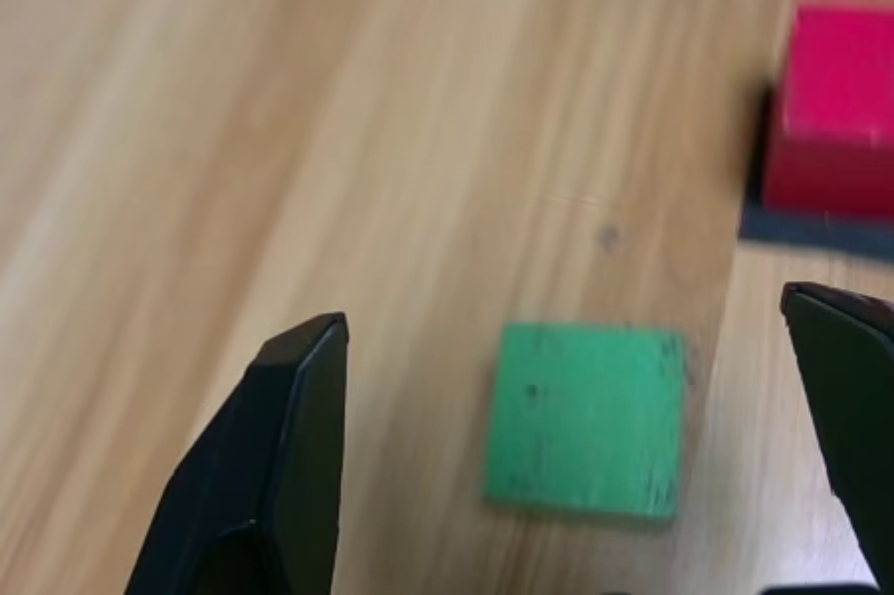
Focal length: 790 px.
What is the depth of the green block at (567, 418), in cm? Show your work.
Real size ≈ 4.2 cm
Opposite edges: (489, 412), (682, 427)
Size in pixels = √((682 − 489)² + (427 − 412)²) = 194 px
Distance = focal length × real size / size in pixels = 790 × 4.2 / 194 = 17.1 cm
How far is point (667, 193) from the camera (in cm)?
22.7
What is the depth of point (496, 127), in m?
0.247
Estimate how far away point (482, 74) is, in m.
0.256
